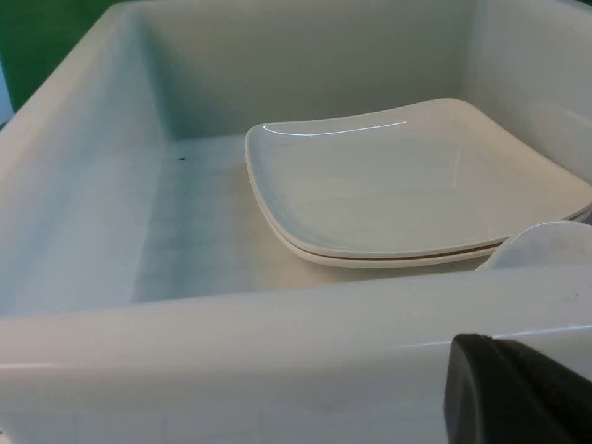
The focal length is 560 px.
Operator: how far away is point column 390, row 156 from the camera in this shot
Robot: 49.2 centimeters.
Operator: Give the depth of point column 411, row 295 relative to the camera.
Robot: 15.2 centimeters.
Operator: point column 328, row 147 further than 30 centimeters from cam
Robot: Yes.
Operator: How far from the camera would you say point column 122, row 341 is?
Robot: 14.4 centimeters.
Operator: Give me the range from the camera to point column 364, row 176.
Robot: 46.6 centimeters.
